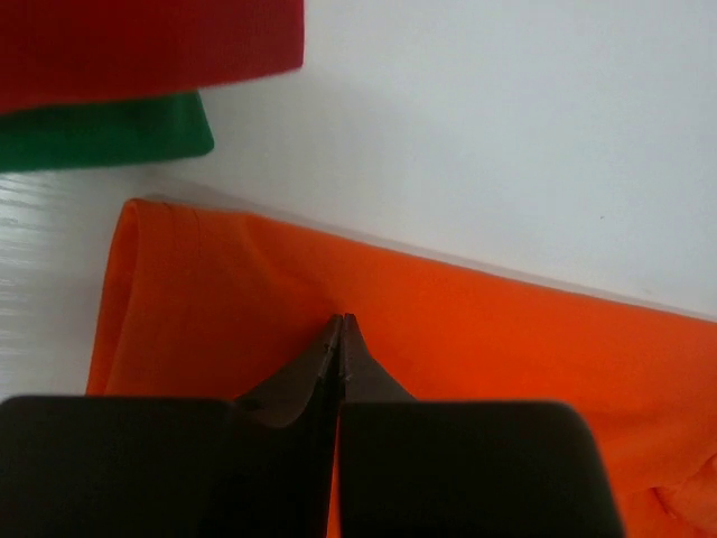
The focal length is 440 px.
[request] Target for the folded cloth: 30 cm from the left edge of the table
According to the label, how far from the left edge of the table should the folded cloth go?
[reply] 30 cm.
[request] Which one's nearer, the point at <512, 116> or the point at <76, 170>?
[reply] The point at <76, 170> is the nearer one.
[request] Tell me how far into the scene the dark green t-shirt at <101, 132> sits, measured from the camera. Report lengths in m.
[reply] 0.090 meters.
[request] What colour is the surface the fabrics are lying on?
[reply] White or pale grey.
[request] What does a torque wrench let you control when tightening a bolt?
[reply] It lets you control how much turning force is applied to the bolt.
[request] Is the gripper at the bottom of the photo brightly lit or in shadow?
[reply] Dark and in shadow.
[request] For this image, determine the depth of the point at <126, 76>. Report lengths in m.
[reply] The camera is 0.069 meters from the point at <126, 76>.
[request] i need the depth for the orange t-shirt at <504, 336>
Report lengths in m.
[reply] 0.206 meters.
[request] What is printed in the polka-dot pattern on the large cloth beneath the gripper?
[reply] Nothing; the cloth is plain, without polka dots.
